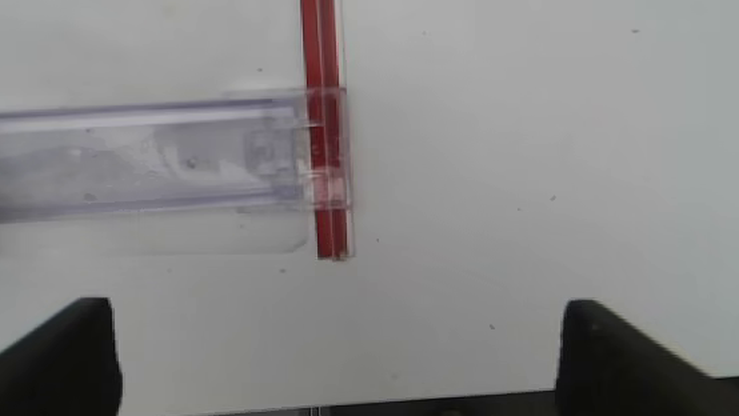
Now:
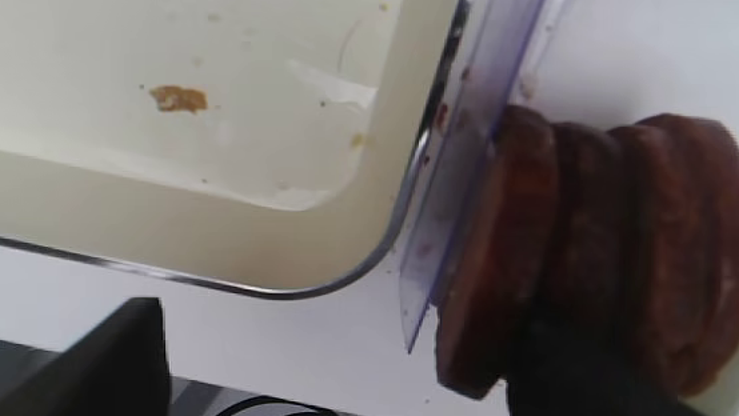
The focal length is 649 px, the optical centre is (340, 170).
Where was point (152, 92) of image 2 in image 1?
out of view
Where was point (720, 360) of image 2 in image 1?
out of view
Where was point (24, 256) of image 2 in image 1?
out of view
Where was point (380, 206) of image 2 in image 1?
out of view
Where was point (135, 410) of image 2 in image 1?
on the gripper
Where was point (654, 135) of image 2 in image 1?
out of view
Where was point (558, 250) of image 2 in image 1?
out of view
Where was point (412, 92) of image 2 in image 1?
out of view
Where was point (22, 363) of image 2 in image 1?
out of view
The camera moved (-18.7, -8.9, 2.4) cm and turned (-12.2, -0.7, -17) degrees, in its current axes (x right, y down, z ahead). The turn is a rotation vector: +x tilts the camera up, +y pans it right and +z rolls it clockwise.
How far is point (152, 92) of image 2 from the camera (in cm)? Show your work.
Same point in image 1: out of view, so can't triangulate
Depth by eye: about 16.1 cm
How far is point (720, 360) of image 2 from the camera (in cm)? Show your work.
Same point in image 1: out of view, so can't triangulate
Depth by eye: about 11.4 cm
